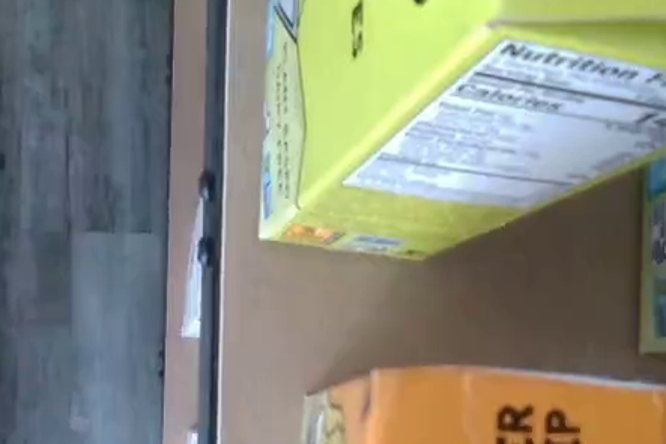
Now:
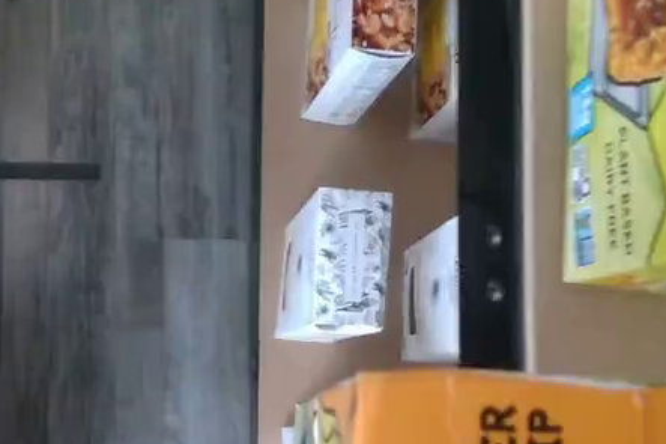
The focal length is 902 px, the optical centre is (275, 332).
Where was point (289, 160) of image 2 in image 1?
[199, 148]
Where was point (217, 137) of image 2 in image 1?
[130, 126]
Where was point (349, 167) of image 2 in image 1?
hidden
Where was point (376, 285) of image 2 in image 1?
hidden
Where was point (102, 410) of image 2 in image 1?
[4, 412]
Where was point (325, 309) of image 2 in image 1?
hidden
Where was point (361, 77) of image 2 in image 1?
hidden
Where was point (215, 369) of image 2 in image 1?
[126, 369]
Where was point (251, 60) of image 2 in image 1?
[168, 45]
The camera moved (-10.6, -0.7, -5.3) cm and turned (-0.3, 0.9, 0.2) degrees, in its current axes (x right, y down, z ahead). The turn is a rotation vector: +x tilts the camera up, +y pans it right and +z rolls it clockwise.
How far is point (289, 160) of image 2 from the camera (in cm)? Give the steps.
Same point in image 1: (199, 148)
Lens distortion: small
Corrected for the turn = (199, 148) rotated by (0.3, -0.9, -0.2) degrees = (184, 143)
Shift in x = 184 − 289 = -105 px
Pixels from centre = 184 − 275 = -91 px
Depth = (focal length × move right − pixels from centre × move ahead) / shift = (902 × (-10.6) − (-91) × (-5.3)) / (-105) = (-9561.2 − 482.3) / (-105) = -10043.5 / (-105) = 95.7 cm
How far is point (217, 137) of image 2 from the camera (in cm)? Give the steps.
Same point in image 1: (130, 126)
Lens distortion: small
Corrected for the turn = (130, 126) rotated by (0.3, -0.9, -0.2) degrees = (115, 121)
Shift in x = 115 − 217 = -102 px
Pixels from centre = 115 − 275 = -160 px
Depth = (focal length × move right − pixels from centre × move ahead) / shift = (902 × (-10.6) − (-160) × (-5.3)) / (-102) = (-9561.2 − 848) / (-102) = -10409.2 / (-102) = 102.1 cm
